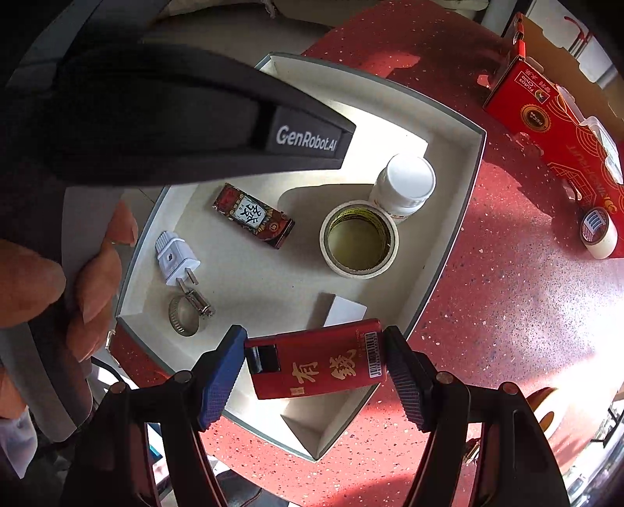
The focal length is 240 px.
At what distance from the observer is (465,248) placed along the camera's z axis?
0.543 ft

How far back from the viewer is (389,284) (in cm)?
16.7

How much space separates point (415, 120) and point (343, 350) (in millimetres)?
190

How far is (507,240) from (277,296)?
0.202 metres

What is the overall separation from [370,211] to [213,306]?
13.9 cm

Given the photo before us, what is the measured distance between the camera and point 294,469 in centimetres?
16.9

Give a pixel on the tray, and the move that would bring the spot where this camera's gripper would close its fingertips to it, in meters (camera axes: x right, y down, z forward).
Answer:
(359,239), offset (0.031, -0.056, 0.041)

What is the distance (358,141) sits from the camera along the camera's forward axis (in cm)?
17.6

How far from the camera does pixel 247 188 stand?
184 mm

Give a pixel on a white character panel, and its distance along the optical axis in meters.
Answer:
[254, 220], 0.168 meters

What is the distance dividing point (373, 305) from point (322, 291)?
3.8cm

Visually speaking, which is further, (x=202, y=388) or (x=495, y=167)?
(x=495, y=167)

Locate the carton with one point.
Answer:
(569, 146)

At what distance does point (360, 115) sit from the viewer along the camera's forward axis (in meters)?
0.177

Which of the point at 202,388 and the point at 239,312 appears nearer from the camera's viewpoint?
the point at 202,388

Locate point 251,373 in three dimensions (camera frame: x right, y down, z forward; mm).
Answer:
(-31, 52, 107)

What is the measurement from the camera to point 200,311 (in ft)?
0.552

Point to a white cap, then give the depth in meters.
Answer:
(405, 185), 0.113 meters

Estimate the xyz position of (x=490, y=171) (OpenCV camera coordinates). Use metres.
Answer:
(0.162, -0.087, 0.165)

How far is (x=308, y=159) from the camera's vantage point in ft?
0.190

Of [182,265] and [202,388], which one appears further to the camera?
[182,265]
